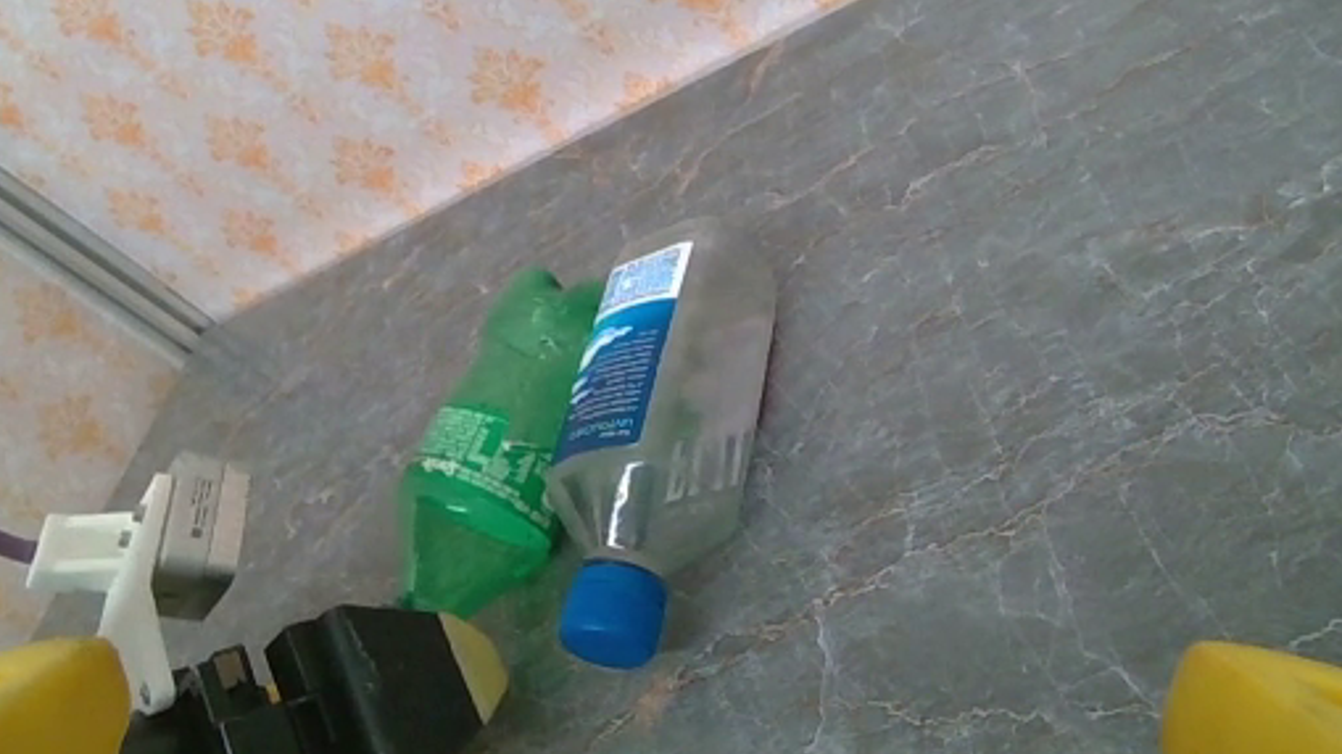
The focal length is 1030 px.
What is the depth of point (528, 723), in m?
0.350
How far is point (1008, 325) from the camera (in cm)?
32.5
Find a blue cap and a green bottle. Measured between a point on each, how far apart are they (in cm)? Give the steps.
Blue cap: pixel (615, 605), depth ≈ 30.2 cm
Green bottle: pixel (481, 531), depth ≈ 35.3 cm
Offset in the image plane ≈ 4.9 cm
Depth offset = 35.3 − 30.2 = 5.1 cm
Distance = √(offset in the image plane² + depth offset²) = √(4.9² + 5.1²) = 7.1 cm
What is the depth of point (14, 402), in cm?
77.6
